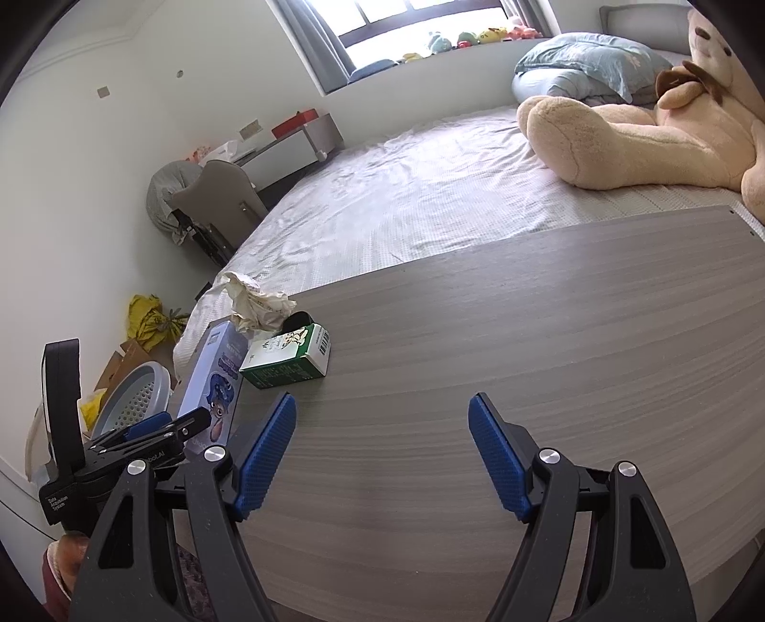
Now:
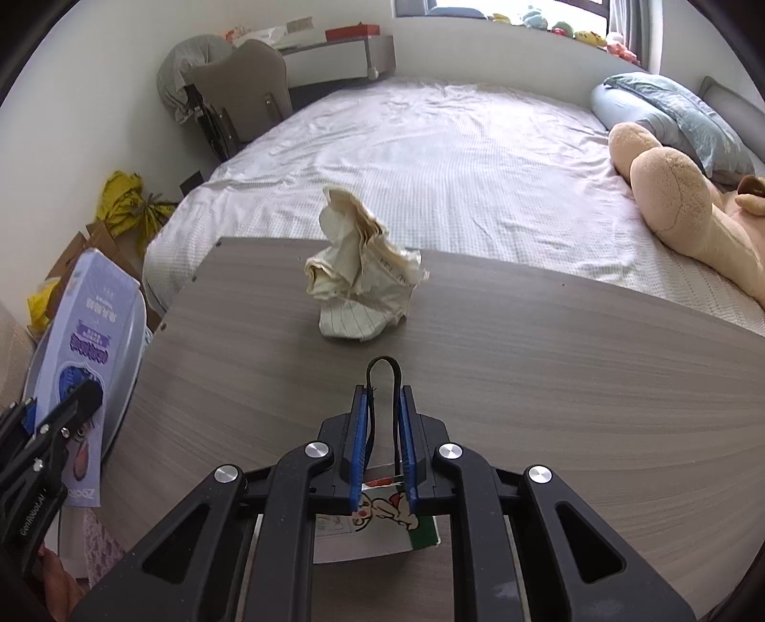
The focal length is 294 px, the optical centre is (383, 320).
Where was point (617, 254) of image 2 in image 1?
[527, 223]
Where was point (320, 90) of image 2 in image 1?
[285, 185]
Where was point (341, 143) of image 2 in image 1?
[300, 229]
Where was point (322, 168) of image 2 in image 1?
[286, 255]
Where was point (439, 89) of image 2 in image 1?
[380, 148]
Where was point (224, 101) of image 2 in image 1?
[209, 217]
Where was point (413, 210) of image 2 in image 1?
[346, 264]
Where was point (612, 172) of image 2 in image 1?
[531, 153]
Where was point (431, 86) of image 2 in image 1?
[374, 147]
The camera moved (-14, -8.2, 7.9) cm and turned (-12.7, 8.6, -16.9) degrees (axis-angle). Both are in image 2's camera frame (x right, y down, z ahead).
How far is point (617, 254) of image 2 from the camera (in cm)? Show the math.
Match in image 1: (527, 223)
Lens distortion: too large to triangulate
Estimated depth ≈ 33.8 cm
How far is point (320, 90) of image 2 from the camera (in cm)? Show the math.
Match in image 1: (285, 185)
Lens distortion: too large to triangulate
Estimated depth ≈ 106.2 cm
